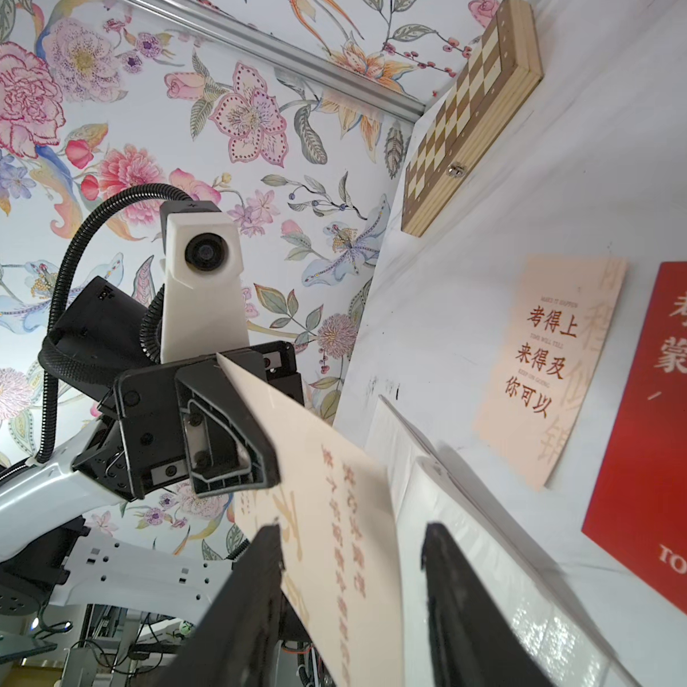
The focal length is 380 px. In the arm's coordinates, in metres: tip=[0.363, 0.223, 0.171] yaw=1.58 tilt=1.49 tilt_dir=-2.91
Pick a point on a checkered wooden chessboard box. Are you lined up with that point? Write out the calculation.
Checkered wooden chessboard box: at (500, 77)
Spot straight below the gripper: (395, 557)
Gap right in the picture ~ 0.085 m
Gap up in the picture ~ 0.385 m
Picture right, in the arm's axes = (cos(yaw), sin(yaw)) = (cos(1.58), sin(1.58)) = (-0.009, 1.000)
Picture up, in the arm's axes = (-sin(yaw), cos(yaw)) = (-1.000, -0.009)
Move = gap right * picture right + gap up * picture up = 0.085 * (-0.009, 1.000) + 0.385 * (-1.000, -0.009) = (-0.386, 0.082) m
Target = tip + move = (0.363, 0.223) + (-0.386, 0.082) = (-0.023, 0.305) m
Distance to move = sqrt((-0.386)**2 + 0.082**2) = 0.395 m
Lined up (within 0.02 m)? 0.395 >= 0.02, so no
